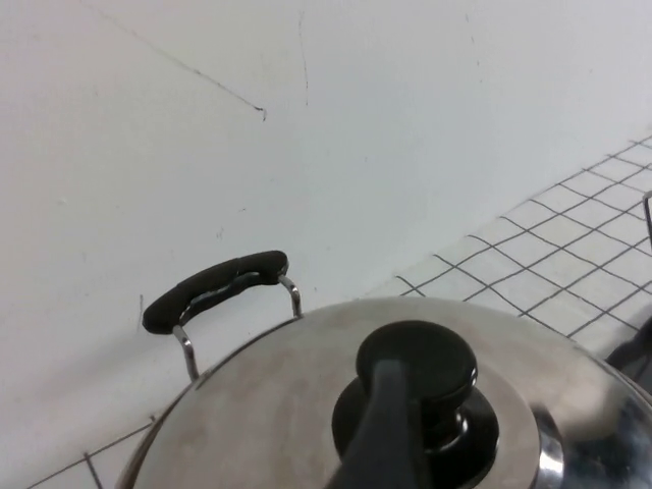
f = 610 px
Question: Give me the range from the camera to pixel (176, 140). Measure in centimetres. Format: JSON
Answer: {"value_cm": 40.0}

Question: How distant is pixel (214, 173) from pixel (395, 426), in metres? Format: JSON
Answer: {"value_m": 0.359}

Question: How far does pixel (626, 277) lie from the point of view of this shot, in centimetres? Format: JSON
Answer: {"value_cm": 53.7}

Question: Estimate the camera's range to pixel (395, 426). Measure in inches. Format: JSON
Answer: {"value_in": 3.4}

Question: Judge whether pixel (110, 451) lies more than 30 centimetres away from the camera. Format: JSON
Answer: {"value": true}

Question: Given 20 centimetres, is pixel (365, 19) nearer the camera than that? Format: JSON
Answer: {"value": false}

